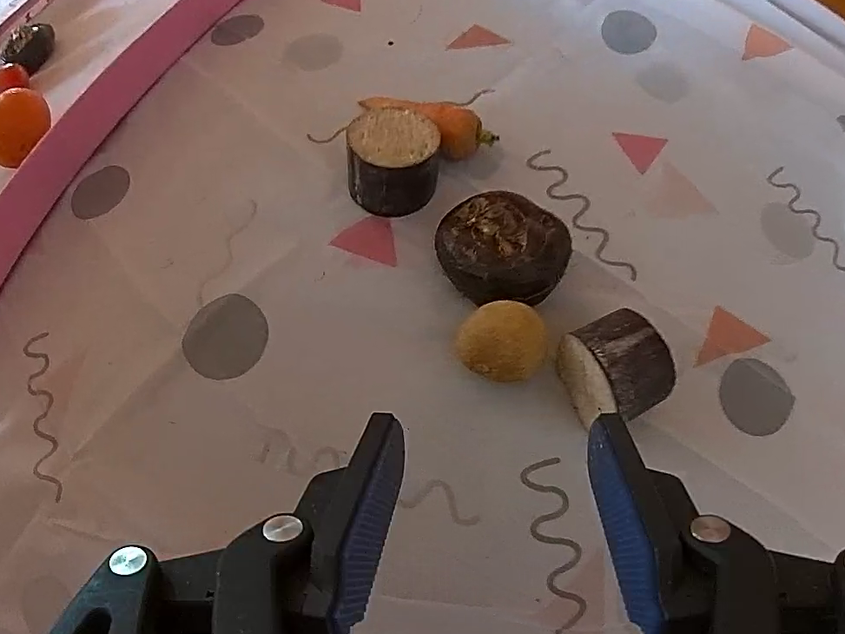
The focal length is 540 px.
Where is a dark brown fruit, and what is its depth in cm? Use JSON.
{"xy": [504, 247], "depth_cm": 17.1}
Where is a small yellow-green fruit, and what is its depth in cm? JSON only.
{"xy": [498, 342], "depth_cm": 15.7}
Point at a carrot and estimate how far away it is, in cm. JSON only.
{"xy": [460, 126], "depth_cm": 20.3}
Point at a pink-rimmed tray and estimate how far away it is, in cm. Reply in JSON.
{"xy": [137, 1], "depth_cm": 26.5}
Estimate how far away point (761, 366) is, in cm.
18.2
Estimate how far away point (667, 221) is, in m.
0.213
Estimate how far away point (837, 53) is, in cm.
27.9
